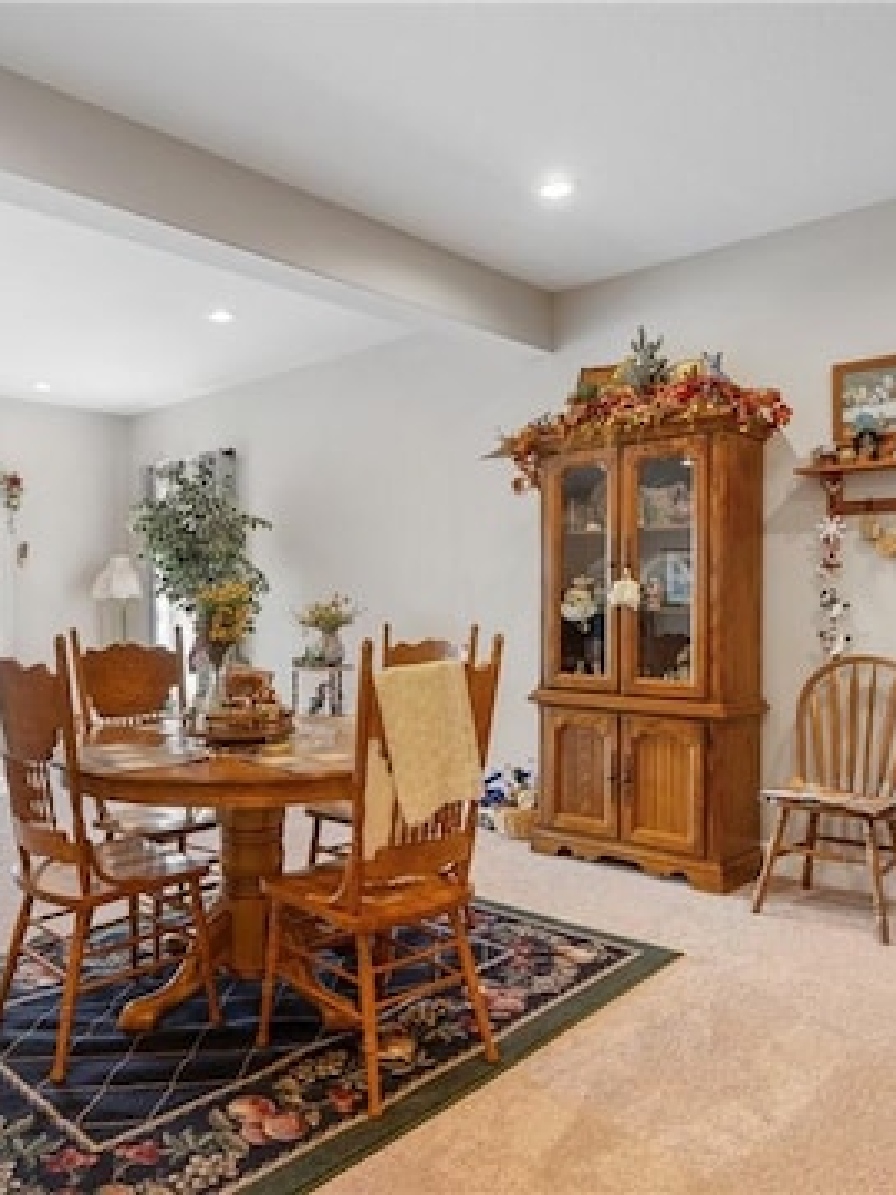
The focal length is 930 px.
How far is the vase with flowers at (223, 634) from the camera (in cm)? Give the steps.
Edge pixels: (235, 579), (206, 705)
Physical size ≈ 37.7 cm
Size in pixels = √((235 − 206)² + (705 − 579)²) = 129 px
Depth = focal length × physical size / size in pixels = 930 × 37.7 / 129 = 271.8 cm
